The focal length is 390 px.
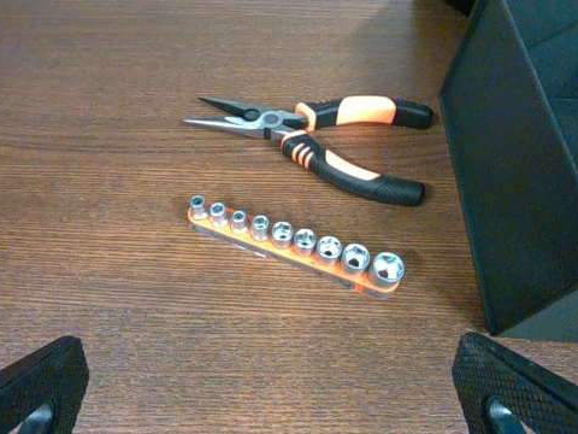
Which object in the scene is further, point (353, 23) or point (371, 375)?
point (353, 23)

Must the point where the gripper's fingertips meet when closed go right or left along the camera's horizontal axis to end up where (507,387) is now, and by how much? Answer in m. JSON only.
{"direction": "right", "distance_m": 0.047}

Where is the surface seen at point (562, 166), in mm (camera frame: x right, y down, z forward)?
(102, -19, 149)

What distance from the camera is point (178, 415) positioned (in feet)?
0.580

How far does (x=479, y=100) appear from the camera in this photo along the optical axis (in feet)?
0.753

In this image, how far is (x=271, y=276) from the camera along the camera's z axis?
0.215 m

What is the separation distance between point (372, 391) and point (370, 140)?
16.0cm

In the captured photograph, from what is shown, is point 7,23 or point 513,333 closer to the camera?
point 513,333

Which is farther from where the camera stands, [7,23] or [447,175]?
[7,23]

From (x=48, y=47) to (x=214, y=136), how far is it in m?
0.186

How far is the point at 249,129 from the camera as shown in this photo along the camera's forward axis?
262 mm

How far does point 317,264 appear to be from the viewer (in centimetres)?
20.9

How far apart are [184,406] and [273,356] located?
0.047 metres

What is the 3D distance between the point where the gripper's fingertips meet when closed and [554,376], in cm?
5.8

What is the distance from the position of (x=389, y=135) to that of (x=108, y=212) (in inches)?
7.51

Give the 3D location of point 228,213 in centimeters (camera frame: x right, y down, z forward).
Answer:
(-3.5, -0.2, 22.4)

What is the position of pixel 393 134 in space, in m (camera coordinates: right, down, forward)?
(0.071, -0.057, 0.273)

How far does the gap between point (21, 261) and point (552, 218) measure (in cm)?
26.3

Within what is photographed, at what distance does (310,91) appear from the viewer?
0.971ft

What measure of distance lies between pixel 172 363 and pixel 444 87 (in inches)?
10.13

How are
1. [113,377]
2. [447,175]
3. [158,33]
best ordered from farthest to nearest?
[158,33] → [447,175] → [113,377]

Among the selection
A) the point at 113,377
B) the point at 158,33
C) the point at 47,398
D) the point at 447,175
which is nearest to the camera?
the point at 47,398

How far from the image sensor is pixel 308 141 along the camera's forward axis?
0.811ft

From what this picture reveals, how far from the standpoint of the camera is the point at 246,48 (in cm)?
32.4

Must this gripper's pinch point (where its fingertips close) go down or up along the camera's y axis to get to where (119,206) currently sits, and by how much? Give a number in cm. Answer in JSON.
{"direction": "up", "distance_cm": 4.0}

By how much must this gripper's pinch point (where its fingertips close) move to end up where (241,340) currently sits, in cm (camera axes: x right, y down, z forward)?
(-1.9, 2.8, 10.1)

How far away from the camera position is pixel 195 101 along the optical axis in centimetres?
28.9
